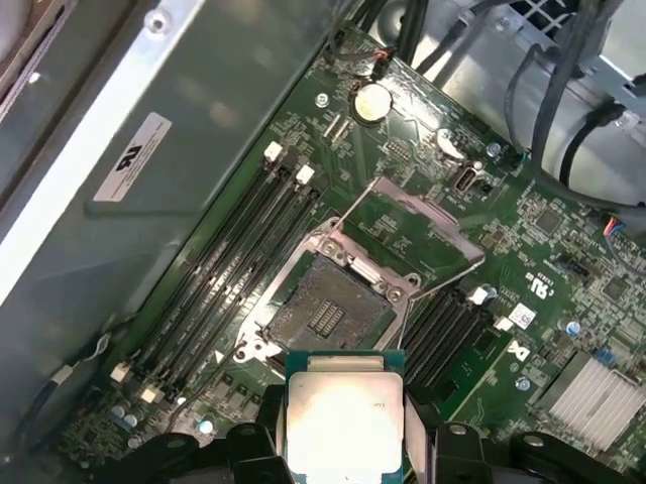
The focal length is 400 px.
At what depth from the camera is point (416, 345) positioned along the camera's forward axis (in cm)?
23.8

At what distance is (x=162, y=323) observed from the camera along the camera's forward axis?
234mm

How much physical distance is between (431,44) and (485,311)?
16.1 centimetres

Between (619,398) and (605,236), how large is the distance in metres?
0.098

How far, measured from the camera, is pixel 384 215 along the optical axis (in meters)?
0.233

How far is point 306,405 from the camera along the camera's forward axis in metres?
0.149

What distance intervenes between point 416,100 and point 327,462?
19.0 centimetres

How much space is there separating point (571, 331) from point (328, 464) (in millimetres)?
169

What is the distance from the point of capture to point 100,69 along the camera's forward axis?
3.04 inches

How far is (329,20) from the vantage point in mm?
210

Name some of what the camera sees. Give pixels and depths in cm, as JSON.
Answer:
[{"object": "cpu", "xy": [342, 414], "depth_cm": 15.0}, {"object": "open socket", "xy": [328, 311], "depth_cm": 23.4}]

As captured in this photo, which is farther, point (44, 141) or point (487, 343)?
point (487, 343)

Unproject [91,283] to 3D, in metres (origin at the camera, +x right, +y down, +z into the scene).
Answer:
(-0.090, 0.014, 0.155)

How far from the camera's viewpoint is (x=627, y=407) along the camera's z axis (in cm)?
23.8

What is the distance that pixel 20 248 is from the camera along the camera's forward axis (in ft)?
0.264

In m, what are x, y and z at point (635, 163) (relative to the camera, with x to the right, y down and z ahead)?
(0.195, -0.052, 0.246)

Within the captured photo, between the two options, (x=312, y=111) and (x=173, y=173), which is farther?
(x=312, y=111)

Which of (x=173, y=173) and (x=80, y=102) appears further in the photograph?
(x=173, y=173)
